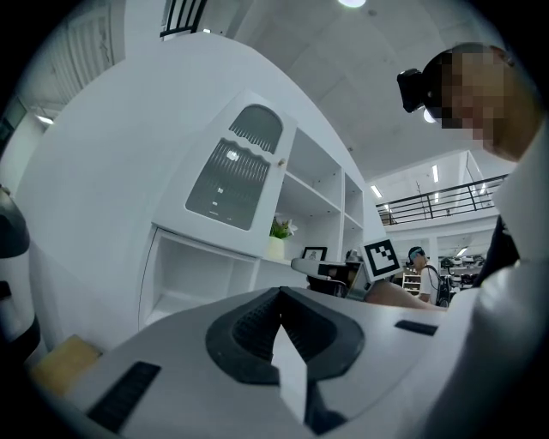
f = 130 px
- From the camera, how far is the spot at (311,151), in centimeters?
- Roughly 68.8cm from the viewpoint.
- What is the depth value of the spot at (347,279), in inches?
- It's about 7.7in away.
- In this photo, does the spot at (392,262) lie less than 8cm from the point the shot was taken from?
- Nope.
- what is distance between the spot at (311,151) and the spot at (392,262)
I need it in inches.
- Around 27.9in, point to point.
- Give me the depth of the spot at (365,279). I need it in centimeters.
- Somewhere near 16.4cm.
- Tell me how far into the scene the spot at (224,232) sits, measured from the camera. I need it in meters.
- That's 0.314m.
